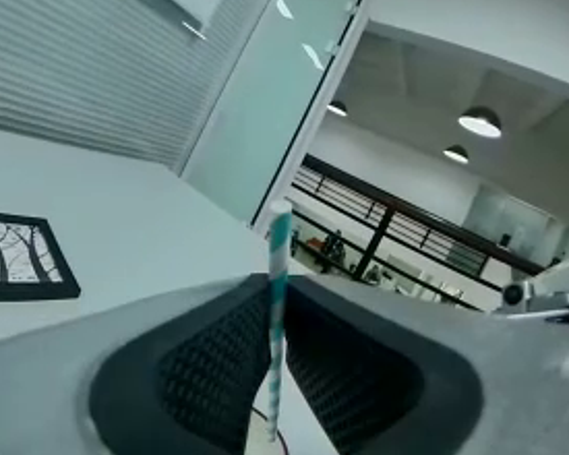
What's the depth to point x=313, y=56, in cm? The camera is 169 cm from point x=313, y=56.
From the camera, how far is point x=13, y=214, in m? Point x=13, y=214 sits about 0.38 m away.
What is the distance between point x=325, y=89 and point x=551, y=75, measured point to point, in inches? 60 in or so.
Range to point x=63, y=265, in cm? Approximately 35 cm.
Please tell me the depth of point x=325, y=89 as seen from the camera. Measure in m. About 1.94 m.
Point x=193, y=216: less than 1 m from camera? Yes.
